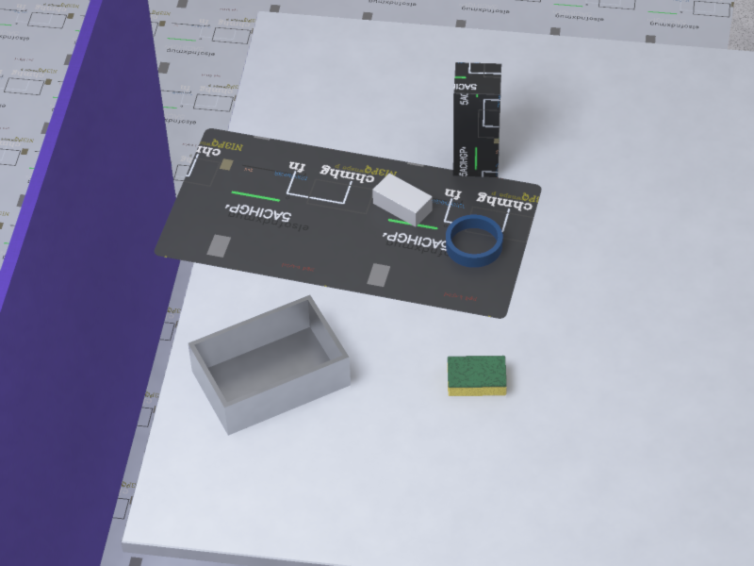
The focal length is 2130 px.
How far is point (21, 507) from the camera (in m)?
3.294
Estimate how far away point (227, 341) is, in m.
3.253
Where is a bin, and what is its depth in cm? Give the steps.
Location: (270, 364)
Opposite edges: (203, 391), (336, 336)
Span in the image = √((336 - 203)² + (391 - 336)²) = 144 px
Real span ≈ 21.6 cm
Distance = focal length · real span / span in the image = 2130 · 21.6 / 144 = 319.5 cm
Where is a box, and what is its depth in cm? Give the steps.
Location: (476, 119)
Opposite edges: (453, 119), (500, 120)
Span in the image = √((500 - 453)² + (120 - 119)²) = 47 px
Real span ≈ 7.4 cm
Distance = focal length · real span / span in the image = 2130 · 7.4 / 47 = 335.4 cm
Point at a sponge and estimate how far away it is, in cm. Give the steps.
Location: (477, 375)
Opposite edges: (448, 375), (505, 375)
Span in the image = 505 - 448 = 57 px
Real span ≈ 8.7 cm
Distance = focal length · real span / span in the image = 2130 · 8.7 / 57 = 325.1 cm
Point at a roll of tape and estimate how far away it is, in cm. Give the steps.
Location: (473, 258)
Opposite edges: (446, 241), (501, 241)
Span in the image = 501 - 446 = 55 px
Real span ≈ 8.9 cm
Distance = focal length · real span / span in the image = 2130 · 8.9 / 55 = 344.7 cm
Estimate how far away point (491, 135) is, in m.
3.444
